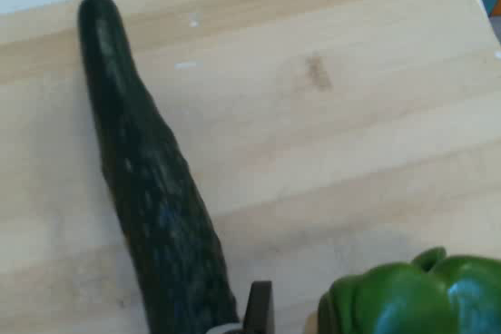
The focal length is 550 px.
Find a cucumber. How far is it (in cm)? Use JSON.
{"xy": [162, 214], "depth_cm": 21.0}
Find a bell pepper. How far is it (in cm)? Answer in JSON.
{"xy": [437, 319], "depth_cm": 16.6}
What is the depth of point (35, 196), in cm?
24.9
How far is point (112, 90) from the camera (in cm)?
23.6
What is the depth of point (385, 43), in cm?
28.3
